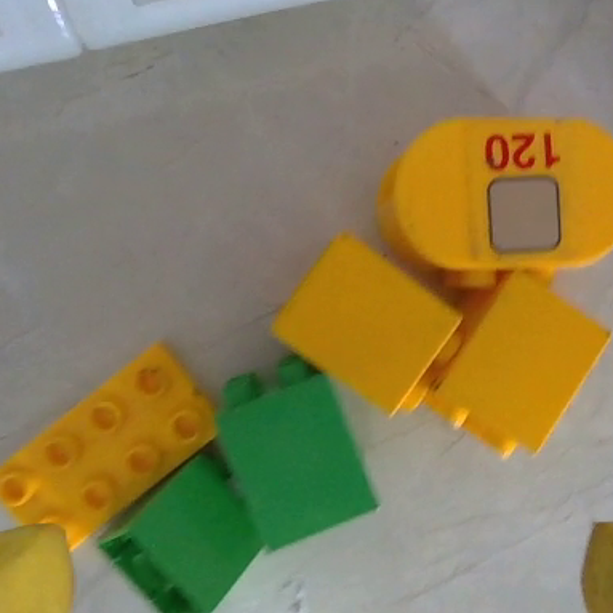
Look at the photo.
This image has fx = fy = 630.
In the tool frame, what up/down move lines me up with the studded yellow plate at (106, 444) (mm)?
down 36

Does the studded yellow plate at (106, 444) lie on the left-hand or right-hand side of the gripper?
left

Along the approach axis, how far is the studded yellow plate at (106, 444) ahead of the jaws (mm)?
75

